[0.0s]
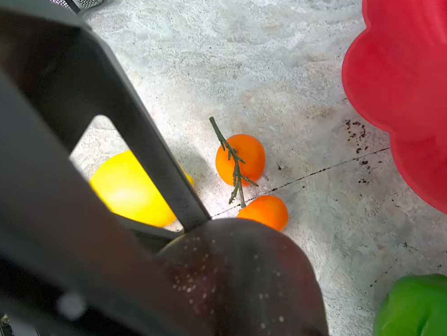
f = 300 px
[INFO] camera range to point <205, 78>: 12.6 in
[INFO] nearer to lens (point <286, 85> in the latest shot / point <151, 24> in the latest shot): point <286, 85> in the latest shot
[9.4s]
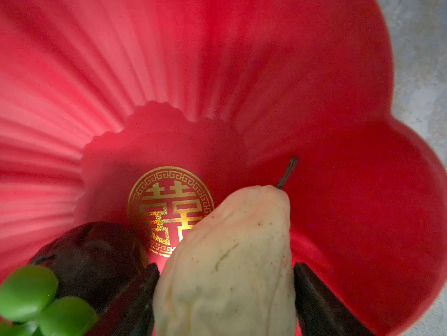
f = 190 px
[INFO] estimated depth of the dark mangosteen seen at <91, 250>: 3.7 in
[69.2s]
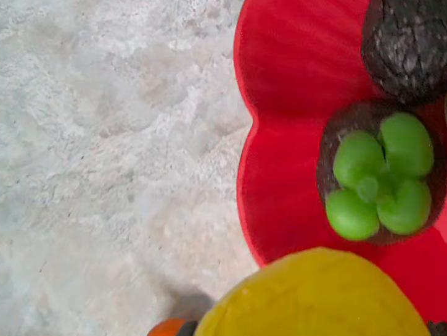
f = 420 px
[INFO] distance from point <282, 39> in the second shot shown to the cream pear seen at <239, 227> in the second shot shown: 3.0 in
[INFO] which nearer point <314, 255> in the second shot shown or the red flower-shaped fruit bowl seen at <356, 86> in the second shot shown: the red flower-shaped fruit bowl seen at <356, 86> in the second shot shown
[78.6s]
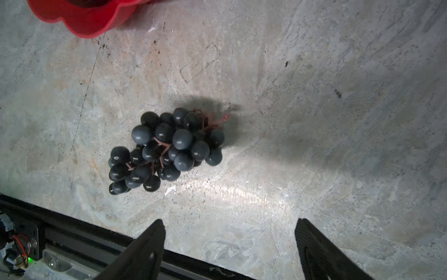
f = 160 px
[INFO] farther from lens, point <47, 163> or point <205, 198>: point <47, 163>
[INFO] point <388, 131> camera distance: 5.9 in
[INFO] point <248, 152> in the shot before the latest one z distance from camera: 7.7 in
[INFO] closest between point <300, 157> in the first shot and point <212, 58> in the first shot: point <300, 157> in the first shot
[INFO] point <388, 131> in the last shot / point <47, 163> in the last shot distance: 19.6 in
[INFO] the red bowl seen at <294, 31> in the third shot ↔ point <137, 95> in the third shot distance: 5.2 in
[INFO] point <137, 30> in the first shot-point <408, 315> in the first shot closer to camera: point <408, 315> in the first shot
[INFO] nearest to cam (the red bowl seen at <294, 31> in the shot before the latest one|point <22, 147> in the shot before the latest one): the red bowl seen at <294, 31> in the shot before the latest one
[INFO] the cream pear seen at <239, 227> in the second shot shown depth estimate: 3.2 in
